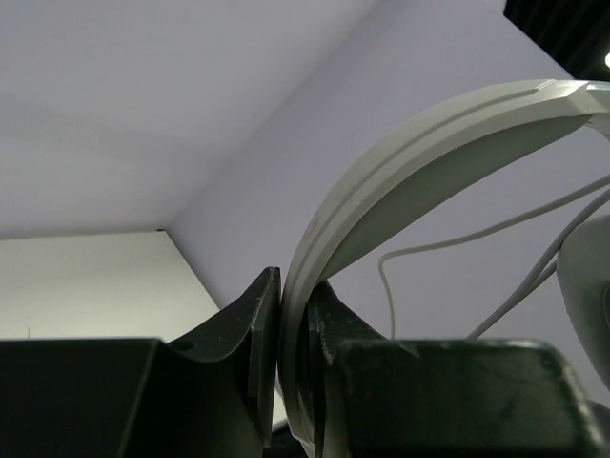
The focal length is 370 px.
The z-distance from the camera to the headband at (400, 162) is 4.0 inches.
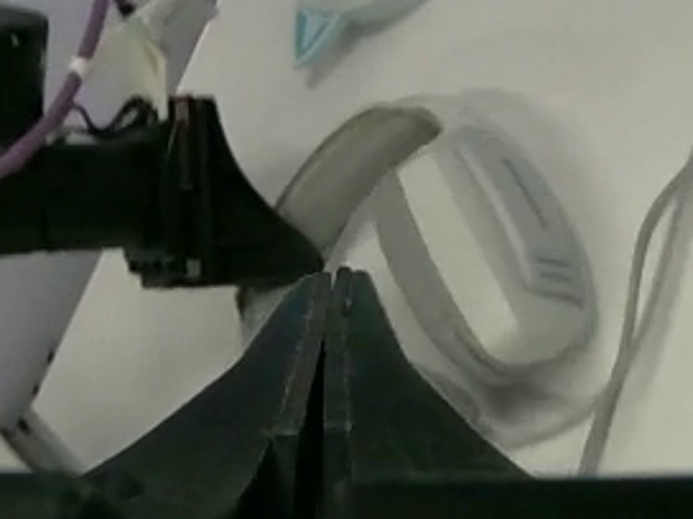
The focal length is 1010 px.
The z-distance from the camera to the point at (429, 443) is 3.3 inches.
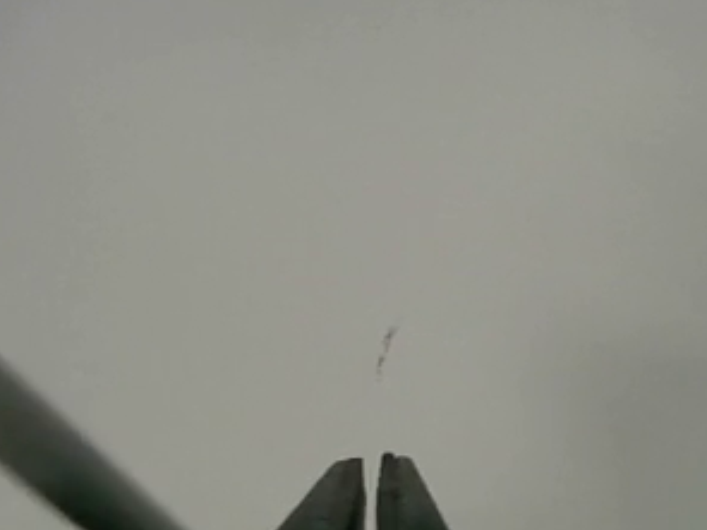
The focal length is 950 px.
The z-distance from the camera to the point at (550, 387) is 8.7 inches.
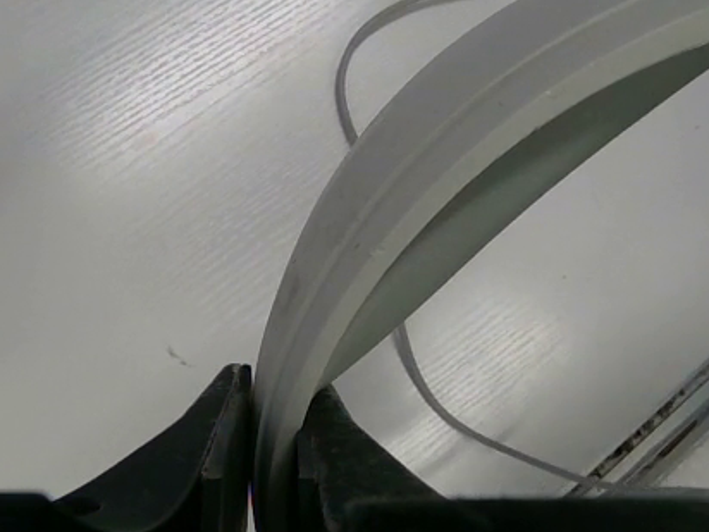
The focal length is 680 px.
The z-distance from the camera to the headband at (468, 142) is 3.8 inches.
